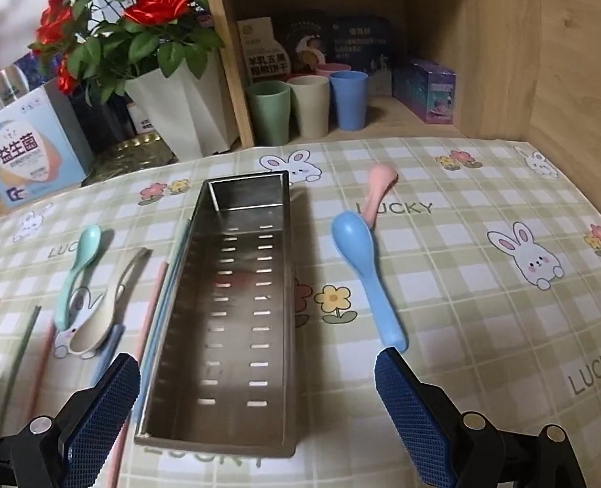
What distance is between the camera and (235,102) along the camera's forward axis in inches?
17.34

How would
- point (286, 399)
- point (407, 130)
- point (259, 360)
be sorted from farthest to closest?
point (407, 130) → point (259, 360) → point (286, 399)

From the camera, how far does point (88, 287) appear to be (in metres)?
0.30

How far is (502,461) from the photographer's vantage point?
54mm

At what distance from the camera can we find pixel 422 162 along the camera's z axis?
437 millimetres

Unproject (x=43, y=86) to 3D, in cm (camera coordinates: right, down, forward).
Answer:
(-46.5, -31.8, 41.3)

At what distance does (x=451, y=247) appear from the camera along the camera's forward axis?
0.31 meters

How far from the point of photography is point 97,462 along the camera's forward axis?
0.201ft

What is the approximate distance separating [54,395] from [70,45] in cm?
42.8

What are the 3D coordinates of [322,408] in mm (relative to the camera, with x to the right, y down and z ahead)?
(18, 112, 203)

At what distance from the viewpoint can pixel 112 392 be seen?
77mm

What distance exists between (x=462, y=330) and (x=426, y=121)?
1.621 ft

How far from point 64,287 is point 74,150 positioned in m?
0.40

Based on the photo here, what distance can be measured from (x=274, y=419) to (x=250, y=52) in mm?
630

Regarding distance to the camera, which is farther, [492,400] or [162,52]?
[162,52]

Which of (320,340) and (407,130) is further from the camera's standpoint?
(407,130)

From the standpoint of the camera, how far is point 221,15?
0.34 meters

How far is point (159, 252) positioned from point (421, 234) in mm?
283

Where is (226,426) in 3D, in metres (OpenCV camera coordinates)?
(-0.048, 0.126, 0.194)

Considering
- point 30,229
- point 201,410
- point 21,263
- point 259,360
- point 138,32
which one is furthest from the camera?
point 30,229

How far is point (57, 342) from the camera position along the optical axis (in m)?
0.25

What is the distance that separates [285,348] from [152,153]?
55.4 centimetres
